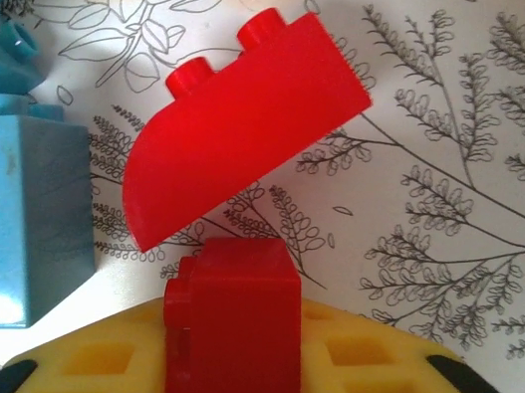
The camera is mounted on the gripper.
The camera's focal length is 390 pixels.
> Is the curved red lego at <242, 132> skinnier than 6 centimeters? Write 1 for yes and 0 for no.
1
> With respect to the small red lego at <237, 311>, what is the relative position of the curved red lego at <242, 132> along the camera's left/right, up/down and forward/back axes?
0.1 centimeters right, 3.0 centimeters up, 0.0 centimeters forward
